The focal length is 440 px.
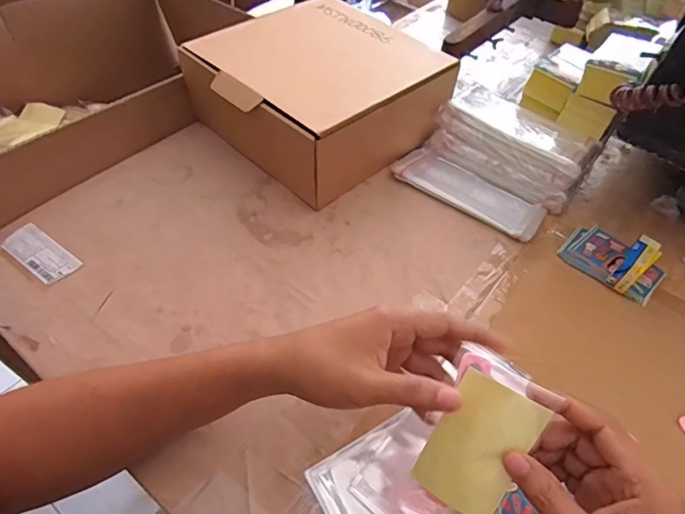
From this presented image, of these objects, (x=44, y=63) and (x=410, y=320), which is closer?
(x=410, y=320)

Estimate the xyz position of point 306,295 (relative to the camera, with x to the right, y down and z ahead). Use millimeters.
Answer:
(-37, 42, 465)

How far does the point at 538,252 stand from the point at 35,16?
899mm

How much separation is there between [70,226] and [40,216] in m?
0.045

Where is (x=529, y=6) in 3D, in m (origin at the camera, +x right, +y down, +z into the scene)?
(0.292, -0.389, 0.706)

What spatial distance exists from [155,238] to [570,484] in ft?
1.511

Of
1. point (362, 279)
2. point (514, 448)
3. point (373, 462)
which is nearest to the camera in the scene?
point (514, 448)

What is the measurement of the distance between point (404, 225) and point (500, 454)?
0.300 m

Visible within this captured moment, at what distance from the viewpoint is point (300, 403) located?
0.387 metres

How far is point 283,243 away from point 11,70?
2.507 feet

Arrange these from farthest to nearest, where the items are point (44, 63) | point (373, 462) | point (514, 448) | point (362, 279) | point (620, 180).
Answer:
point (44, 63)
point (620, 180)
point (362, 279)
point (373, 462)
point (514, 448)

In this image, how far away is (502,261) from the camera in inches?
19.83

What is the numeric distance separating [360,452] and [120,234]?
359 millimetres

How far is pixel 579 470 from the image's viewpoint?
0.281 m

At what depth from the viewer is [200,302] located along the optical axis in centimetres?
45.3

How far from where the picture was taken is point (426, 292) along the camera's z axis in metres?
0.469

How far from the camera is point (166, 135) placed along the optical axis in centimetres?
62.3

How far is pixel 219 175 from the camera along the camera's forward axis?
57.9cm

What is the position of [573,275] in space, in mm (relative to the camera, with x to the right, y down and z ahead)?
(267, 22, 501)

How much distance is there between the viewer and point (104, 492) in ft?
3.690

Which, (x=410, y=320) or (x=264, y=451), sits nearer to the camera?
(x=410, y=320)

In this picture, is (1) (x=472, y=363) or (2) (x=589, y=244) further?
(2) (x=589, y=244)

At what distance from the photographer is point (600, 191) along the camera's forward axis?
0.599 metres
